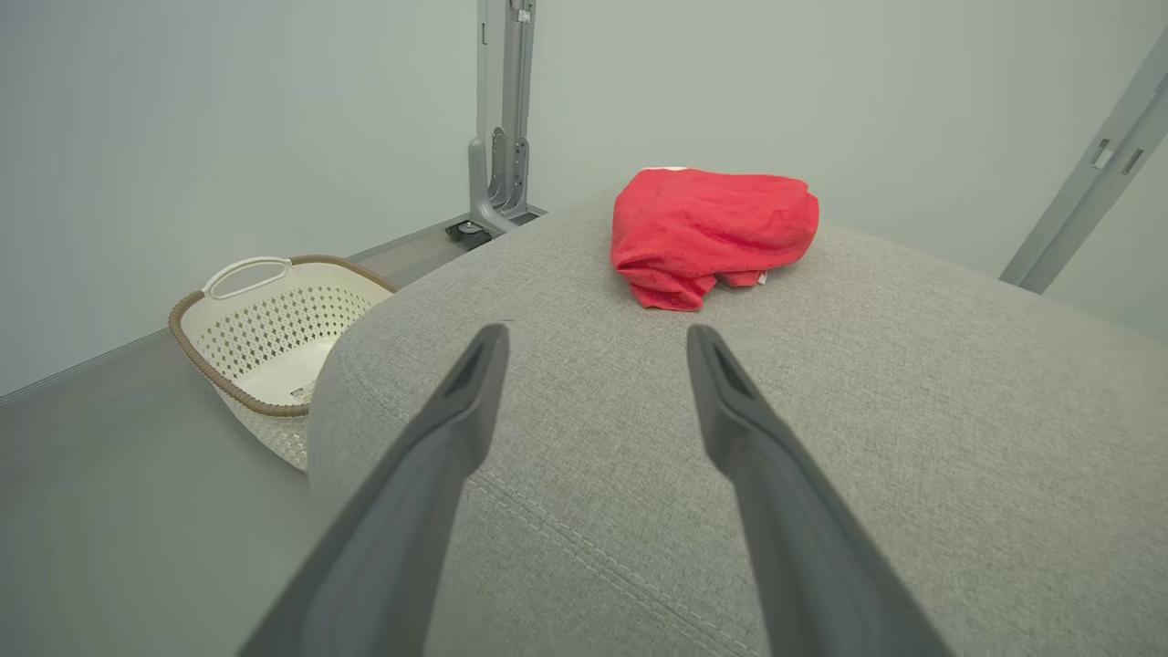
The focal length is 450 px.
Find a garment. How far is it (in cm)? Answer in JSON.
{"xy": [716, 229], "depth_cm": 32.3}
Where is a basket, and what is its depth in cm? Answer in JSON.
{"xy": [274, 329], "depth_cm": 68.0}
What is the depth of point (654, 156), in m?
0.903
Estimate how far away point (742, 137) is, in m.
0.807
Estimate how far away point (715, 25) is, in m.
0.752
